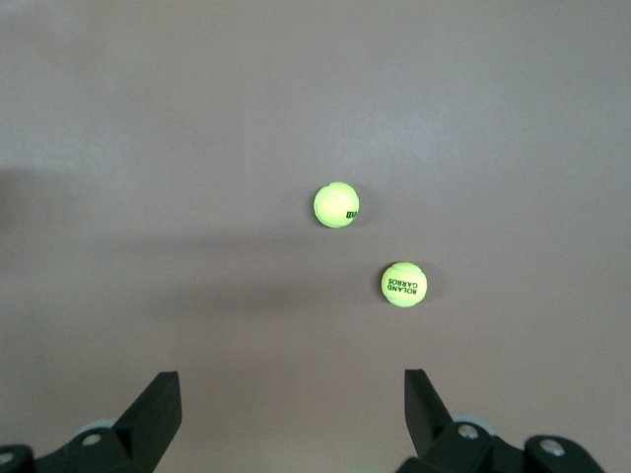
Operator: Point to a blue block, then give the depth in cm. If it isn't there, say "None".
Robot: None
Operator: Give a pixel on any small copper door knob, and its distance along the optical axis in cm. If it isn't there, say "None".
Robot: None
